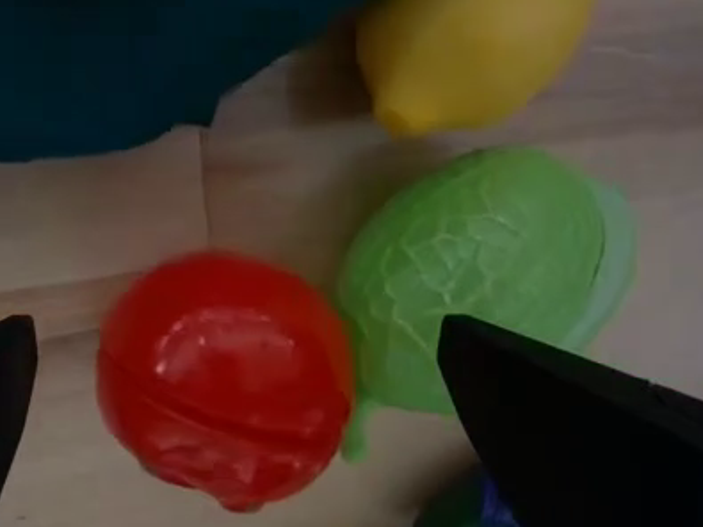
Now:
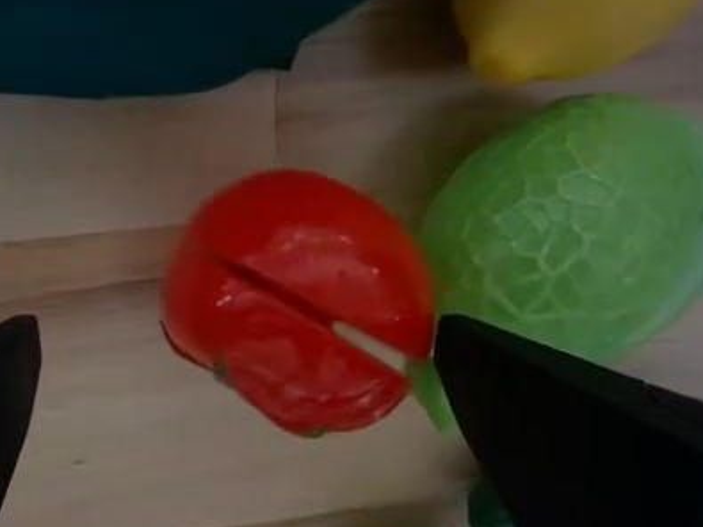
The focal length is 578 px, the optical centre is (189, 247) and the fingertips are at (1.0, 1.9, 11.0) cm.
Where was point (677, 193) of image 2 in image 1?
[573, 233]
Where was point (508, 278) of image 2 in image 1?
[416, 309]
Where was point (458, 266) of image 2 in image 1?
[367, 296]
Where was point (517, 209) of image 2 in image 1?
[431, 244]
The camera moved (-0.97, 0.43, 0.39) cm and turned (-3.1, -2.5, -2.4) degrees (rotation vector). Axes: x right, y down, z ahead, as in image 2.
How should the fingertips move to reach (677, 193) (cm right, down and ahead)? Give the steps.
In image 1: (573, 233)
Lens distortion: small
With the camera's turn undone = (573, 233) rotated by (3.1, 2.5, 2.4) degrees = (612, 218)
Shift in x = 612 - 677 = -65 px
Pixels from centre = 612 - 189 = 423 px
Depth = (focal length * move right - pixels from centre * move ahead) / shift = (578 * (-0.97) - 423 * 0.39) / (-65) = (-560.66 - 164.97) / (-65) = -725.63 / (-65) = 11.2 cm
Right of the camera ≈ 9.6 cm
Down from the camera ≈ -1.1 cm
Offset = (right, down, depth) - fingertips = (9.6, -1.1, 11.2) - (1.0, 1.9, 11.0) = (8.6, -3.0, 0.2) cm
Between the fingers? no
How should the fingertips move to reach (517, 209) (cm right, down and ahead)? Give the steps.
In image 1: (431, 244)
Lens distortion: small
With the camera's turn undone = (431, 244) rotated by (3.1, 2.5, 2.4) degrees = (462, 223)
Shift in x = 462 - 517 = -55 px
Pixels from centre = 462 - 189 = 273 px
Depth = (focal length * move right - pixels from centre * move ahead) / shift = (578 * (-0.97) - 273 * 0.39) / (-55) = (-560.66 - 106.47) / (-55) = -667.13 / (-55) = 12.1 cm
Right of the camera = (x - centre x) * depth / focal length = (517 - 189) * 12.1 / 578 = 6.9 cm
Down from the camera = (y - centre y) * depth / focal length = (209 - 247) * 12.1 / 578 = -0.8 cm
Offset = (right, down, depth) - fingertips = (6.9, -0.8, 12.1) - (1.0, 1.9, 11.0) = (5.9, -2.7, 1.1) cm
Between the fingers? no
